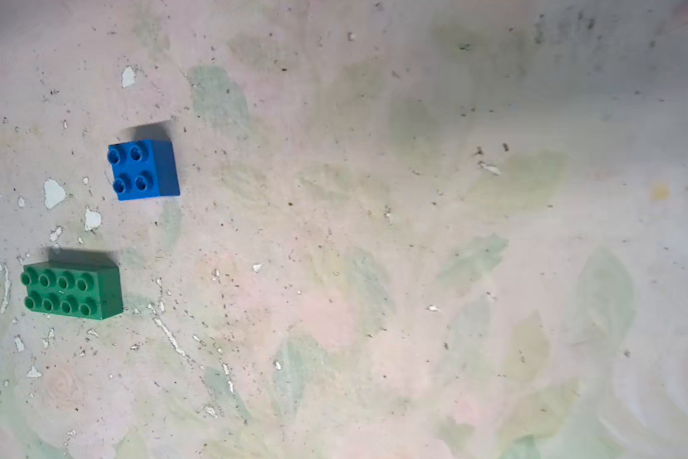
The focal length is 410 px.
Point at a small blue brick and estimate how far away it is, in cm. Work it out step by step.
Pixel: (140, 160)
Endpoints: (113, 173), (175, 166)
Apparent size = sqrt((175 - 113)^2 + (173 - 166)^2) = 62 px
Actual size: about 3.8 cm
Depth = focal length * actual size / apparent size = 410 * 3.8 / 62 = 25.1 cm
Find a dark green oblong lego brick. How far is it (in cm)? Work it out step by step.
Pixel: (75, 290)
Endpoints: (24, 286), (120, 294)
Apparent size = sqrt((120 - 24)^2 + (294 - 286)^2) = 96 px
Actual size: about 7.1 cm
Depth = focal length * actual size / apparent size = 410 * 7.1 / 96 = 30.3 cm
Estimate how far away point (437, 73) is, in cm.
21.9
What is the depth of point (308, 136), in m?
0.244
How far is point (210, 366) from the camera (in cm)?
29.6
